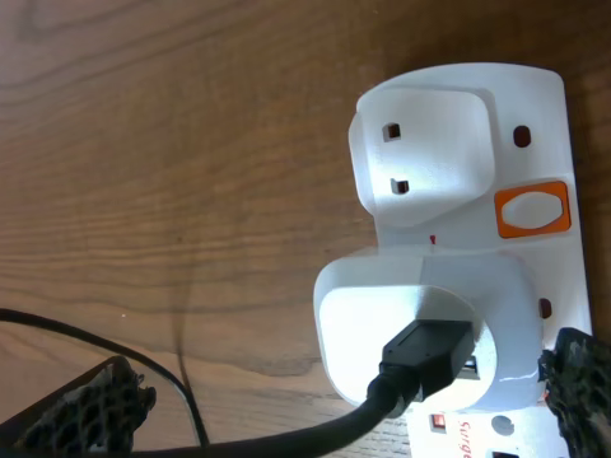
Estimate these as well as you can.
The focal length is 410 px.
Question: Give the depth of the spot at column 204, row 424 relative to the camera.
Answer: From the viewpoint of this photo, the spot at column 204, row 424 is 26.1cm away.

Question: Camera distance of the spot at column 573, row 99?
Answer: The spot at column 573, row 99 has a depth from the camera of 13.5cm.

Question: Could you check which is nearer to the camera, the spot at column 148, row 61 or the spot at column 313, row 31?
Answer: Looking at the spot at column 148, row 61 and the spot at column 313, row 31, the camera sits closer to the spot at column 313, row 31.

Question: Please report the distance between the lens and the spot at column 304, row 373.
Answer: The spot at column 304, row 373 appears at a camera distance of 21.3cm.

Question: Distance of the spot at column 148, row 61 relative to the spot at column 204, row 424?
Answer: As the crow flies, the spot at column 204, row 424 to the spot at column 148, row 61 is 21.9cm.

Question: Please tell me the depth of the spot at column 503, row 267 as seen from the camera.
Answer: The camera sees the spot at column 503, row 267 at a depth of 11.0cm.

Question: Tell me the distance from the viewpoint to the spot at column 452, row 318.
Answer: In camera coordinates, the spot at column 452, row 318 has a depth of 10.7cm.

